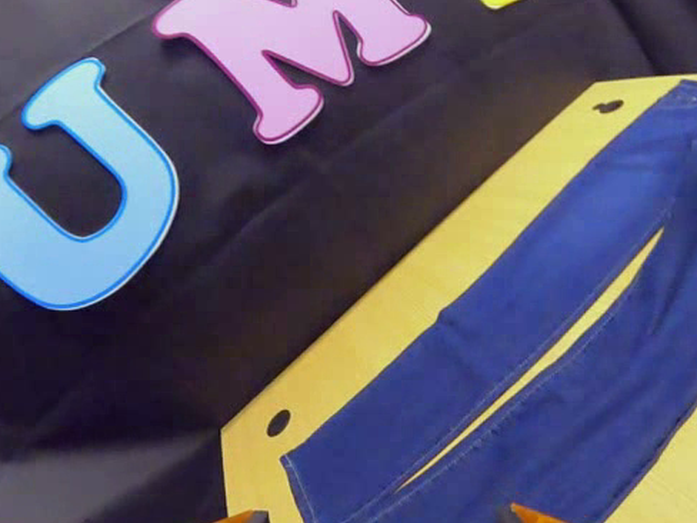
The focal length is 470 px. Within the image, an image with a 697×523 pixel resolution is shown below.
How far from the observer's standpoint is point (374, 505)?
43.5 centimetres

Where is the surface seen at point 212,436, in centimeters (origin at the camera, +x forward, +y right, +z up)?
(78.5, -26.6, -37.1)

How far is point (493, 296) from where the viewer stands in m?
0.597

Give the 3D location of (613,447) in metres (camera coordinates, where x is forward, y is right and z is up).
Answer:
(0.305, 0.221, -0.172)

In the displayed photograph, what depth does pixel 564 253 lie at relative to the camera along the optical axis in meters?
0.560

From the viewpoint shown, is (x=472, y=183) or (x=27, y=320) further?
(x=472, y=183)

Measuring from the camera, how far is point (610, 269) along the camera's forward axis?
47.8 centimetres

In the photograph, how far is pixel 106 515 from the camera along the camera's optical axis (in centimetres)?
58.8

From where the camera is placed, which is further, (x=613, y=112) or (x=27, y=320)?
(x=613, y=112)

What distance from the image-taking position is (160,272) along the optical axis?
62.6 centimetres

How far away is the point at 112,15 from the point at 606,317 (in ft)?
2.593

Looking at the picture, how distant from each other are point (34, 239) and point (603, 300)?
72.4cm

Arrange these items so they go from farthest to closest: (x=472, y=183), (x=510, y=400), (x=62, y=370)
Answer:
1. (x=472, y=183)
2. (x=62, y=370)
3. (x=510, y=400)

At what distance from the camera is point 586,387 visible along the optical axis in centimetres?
37.7

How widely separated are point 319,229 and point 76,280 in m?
0.385

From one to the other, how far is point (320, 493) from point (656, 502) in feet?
1.326

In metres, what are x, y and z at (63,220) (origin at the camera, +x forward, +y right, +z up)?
(0.537, -0.388, 0.073)

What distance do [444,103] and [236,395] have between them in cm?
70.9

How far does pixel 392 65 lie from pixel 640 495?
74.0 cm

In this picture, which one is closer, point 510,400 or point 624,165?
point 510,400

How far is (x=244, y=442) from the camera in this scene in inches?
28.86

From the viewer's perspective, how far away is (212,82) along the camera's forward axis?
587 millimetres

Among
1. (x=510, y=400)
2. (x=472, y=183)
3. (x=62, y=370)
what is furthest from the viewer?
(x=472, y=183)
